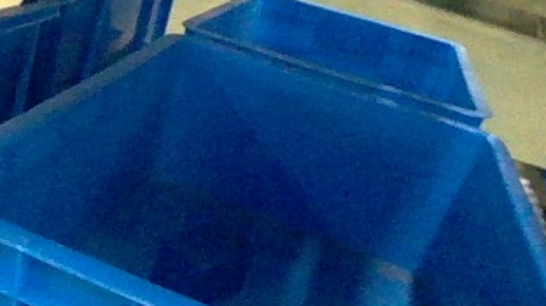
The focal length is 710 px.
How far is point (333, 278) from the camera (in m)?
0.642
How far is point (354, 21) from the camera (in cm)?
104.1
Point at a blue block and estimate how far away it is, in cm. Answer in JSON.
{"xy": [419, 70], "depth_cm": 102.6}
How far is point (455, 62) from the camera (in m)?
0.925
